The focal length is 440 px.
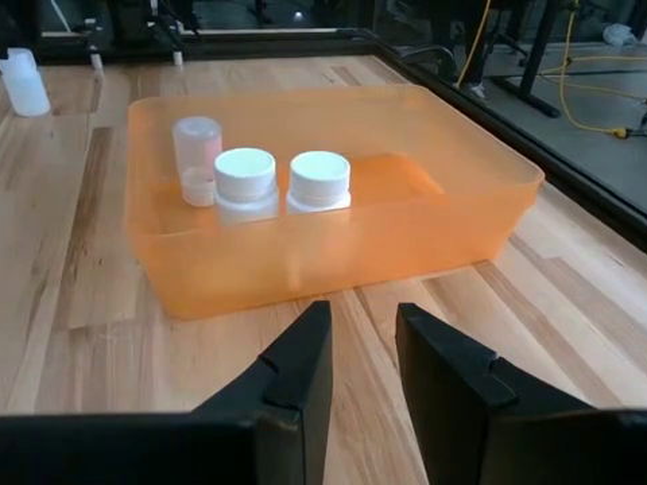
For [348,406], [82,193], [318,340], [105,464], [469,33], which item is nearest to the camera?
[105,464]

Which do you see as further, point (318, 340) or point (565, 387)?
point (565, 387)

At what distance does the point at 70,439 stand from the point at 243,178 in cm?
21.6

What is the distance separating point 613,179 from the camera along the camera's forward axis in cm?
217.0

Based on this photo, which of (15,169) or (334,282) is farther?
(15,169)

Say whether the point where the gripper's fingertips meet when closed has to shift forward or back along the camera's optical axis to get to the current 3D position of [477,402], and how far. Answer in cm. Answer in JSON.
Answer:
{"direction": "back", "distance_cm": 4.7}

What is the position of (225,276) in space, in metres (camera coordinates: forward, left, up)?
(0.236, 0.052, -0.018)

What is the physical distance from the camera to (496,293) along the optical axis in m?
0.28

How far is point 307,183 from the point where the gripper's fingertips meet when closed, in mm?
150

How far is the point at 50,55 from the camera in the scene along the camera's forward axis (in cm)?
58.9

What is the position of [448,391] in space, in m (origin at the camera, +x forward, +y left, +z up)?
(0.072, -0.021, -0.025)

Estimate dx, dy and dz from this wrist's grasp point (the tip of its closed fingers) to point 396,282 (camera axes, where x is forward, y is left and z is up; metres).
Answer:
(0.179, -0.037, -0.007)

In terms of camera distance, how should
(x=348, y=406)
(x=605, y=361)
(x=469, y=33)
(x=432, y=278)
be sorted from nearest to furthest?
(x=348, y=406) < (x=605, y=361) < (x=432, y=278) < (x=469, y=33)

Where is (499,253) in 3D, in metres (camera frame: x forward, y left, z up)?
(0.317, -0.128, -0.008)

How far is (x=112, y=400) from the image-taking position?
0.692ft

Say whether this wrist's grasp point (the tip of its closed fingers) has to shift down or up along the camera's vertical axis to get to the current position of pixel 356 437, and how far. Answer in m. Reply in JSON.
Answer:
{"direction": "down", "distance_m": 0.071}

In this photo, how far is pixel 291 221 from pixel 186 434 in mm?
190

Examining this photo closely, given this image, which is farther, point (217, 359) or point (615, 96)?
point (615, 96)

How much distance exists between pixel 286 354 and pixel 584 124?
3.20 meters

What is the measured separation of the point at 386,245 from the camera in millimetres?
261

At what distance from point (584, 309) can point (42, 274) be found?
1.135 ft

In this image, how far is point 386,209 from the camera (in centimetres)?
23.9

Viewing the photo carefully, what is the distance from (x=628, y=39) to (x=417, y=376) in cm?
491.5

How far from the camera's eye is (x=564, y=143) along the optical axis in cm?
247.2

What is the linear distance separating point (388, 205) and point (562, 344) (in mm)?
133

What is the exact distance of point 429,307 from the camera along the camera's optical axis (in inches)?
10.66

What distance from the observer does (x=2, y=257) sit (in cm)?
28.6
